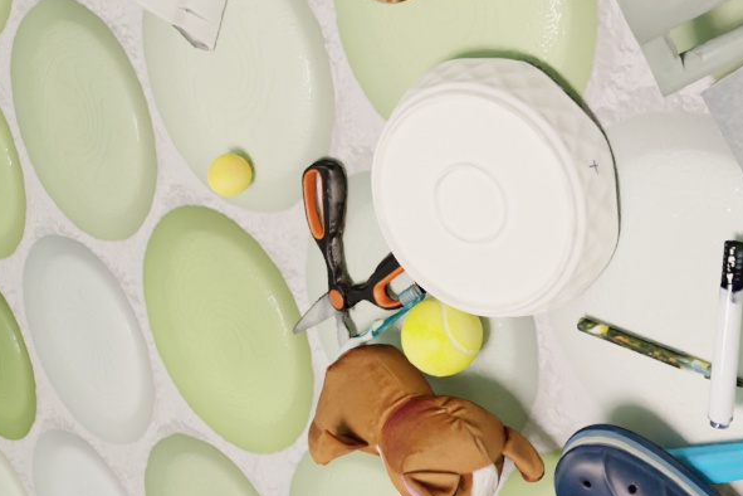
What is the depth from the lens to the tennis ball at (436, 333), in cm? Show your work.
Edge pixels: (399, 337), (484, 337)
Real size across the line of sight ~ 6.8 cm
Apparent size = 484 - 399 = 85 px
Focal length ~ 1150 px
Depth = focal length * real size / apparent size = 1150 * 6.8 / 85 = 92.0 cm
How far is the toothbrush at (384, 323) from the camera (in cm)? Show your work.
Edge pixels: (342, 348), (423, 290)
Real size across the line of sight ~ 8.4 cm
Apparent size = sqrt((423 - 342)**2 + (348 - 290)**2) = 100 px
Depth = focal length * real size / apparent size = 1150 * 8.4 / 100 = 96.6 cm
